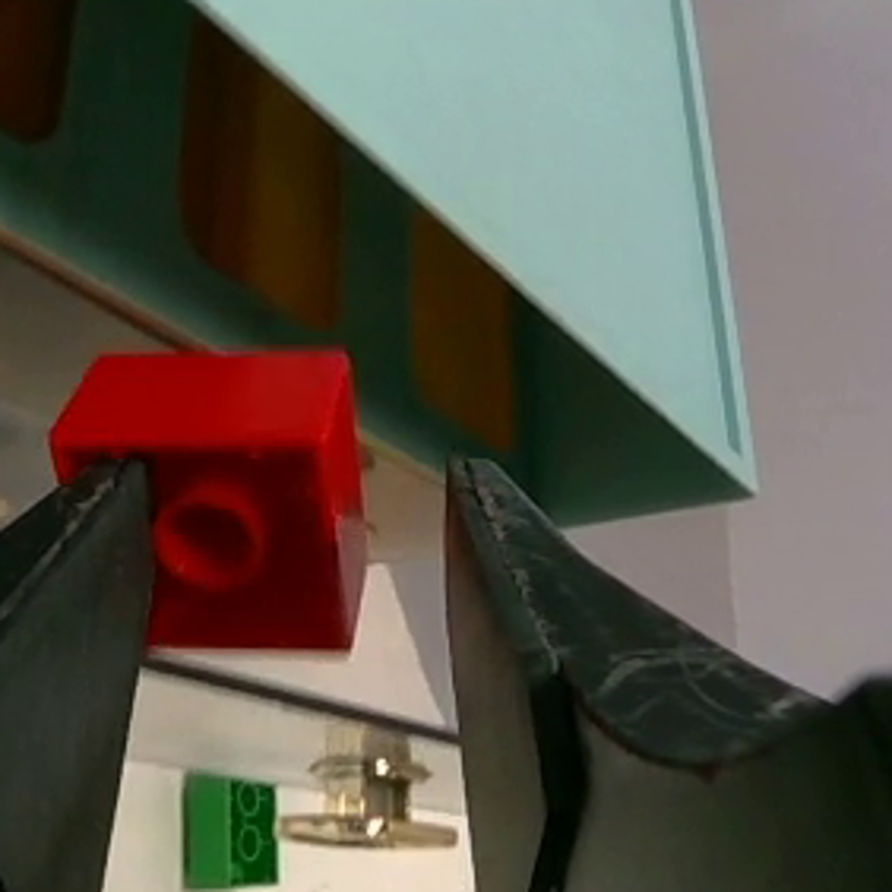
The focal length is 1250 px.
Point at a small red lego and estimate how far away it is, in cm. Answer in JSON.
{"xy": [245, 441], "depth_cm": 14.0}
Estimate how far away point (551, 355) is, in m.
0.437
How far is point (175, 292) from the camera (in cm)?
29.2
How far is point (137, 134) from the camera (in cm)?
29.2
